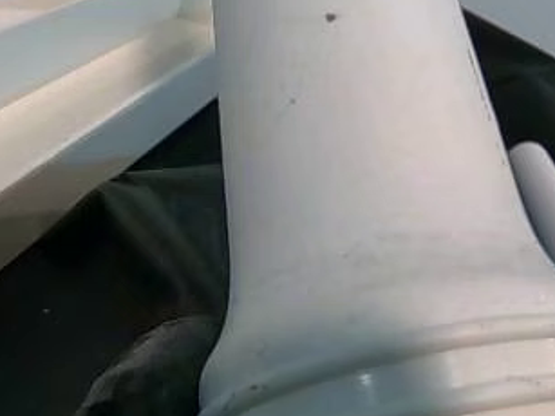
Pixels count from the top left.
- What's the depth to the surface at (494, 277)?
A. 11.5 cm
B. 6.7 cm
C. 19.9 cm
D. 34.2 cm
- B. 6.7 cm
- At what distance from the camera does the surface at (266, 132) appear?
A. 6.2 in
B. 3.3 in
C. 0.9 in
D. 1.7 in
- B. 3.3 in
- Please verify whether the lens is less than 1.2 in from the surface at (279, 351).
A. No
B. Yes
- A. No
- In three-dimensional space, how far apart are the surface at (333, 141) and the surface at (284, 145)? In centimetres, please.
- 0.6 cm
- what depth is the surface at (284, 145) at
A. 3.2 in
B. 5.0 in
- A. 3.2 in
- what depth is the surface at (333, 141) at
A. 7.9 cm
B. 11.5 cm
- A. 7.9 cm
